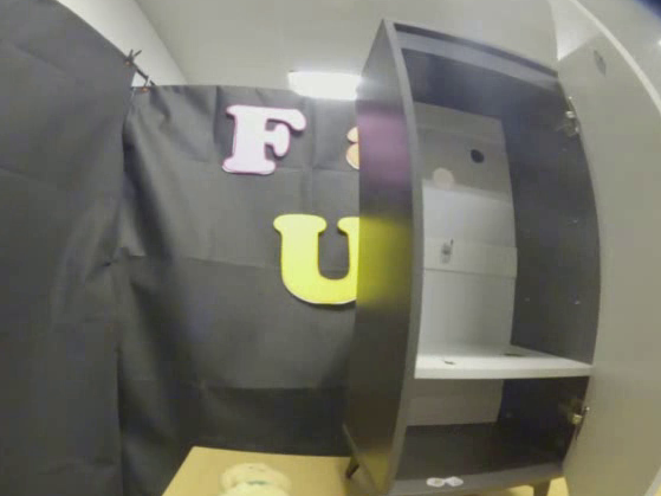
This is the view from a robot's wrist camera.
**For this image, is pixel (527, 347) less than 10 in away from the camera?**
no

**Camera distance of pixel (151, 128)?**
The camera sees pixel (151, 128) at a depth of 47.9 in.

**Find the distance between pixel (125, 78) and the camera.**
Seen from the camera, pixel (125, 78) lies at a depth of 45.8 in.

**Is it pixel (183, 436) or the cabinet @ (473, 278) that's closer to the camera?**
Comparing pixel (183, 436) with the cabinet @ (473, 278), the nearer to the camera is the cabinet @ (473, 278).

